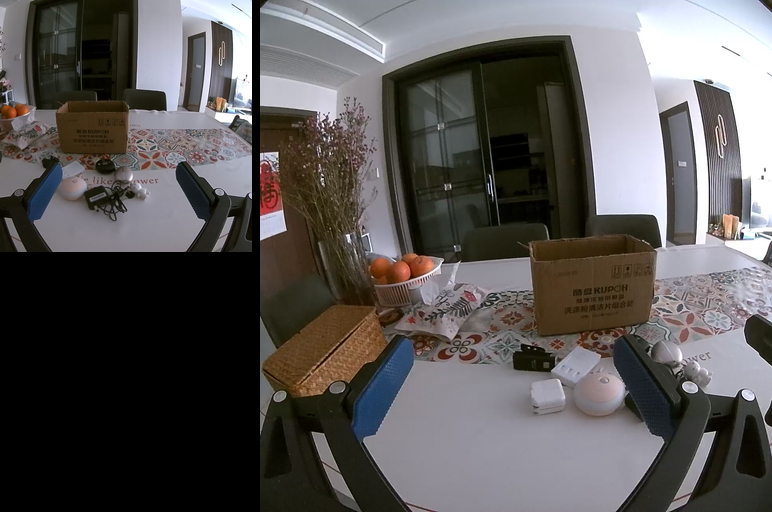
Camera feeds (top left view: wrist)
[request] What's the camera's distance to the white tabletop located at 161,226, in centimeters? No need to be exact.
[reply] Estimated at 22 centimeters.
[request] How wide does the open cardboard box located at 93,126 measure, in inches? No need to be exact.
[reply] Close to 9 inches.
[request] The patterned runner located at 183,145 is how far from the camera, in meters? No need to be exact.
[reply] I'd say 0.52 meters.
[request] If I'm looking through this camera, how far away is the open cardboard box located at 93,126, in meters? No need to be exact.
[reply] Estimated at 0.41 meters.
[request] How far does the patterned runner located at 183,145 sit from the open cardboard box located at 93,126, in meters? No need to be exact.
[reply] 0.37 meters or so.
